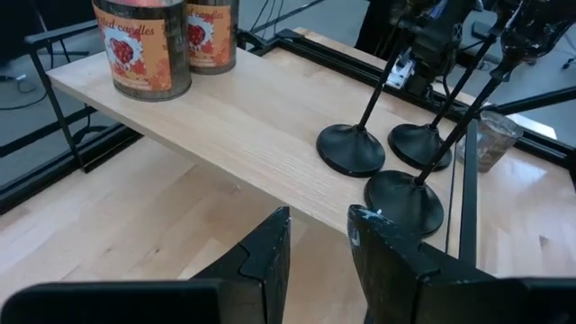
- gripper translation to the orange-filled jar at (212, 13): Left: 88 mm, up: 98 mm, forward: 224 mm.
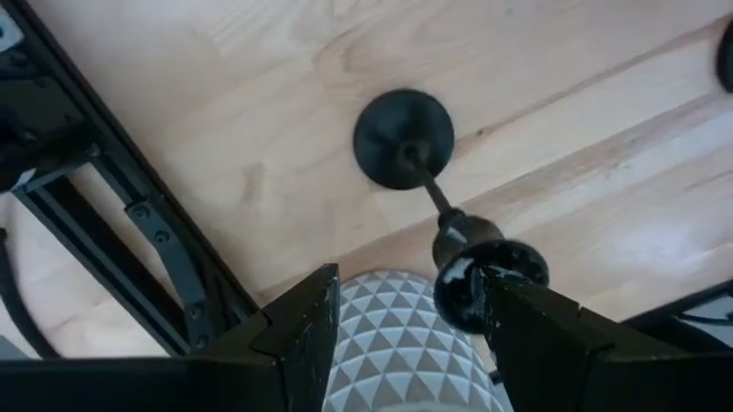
- gripper translation to the black frame rail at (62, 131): Left: 174 mm, up: 28 mm, forward: 100 mm.
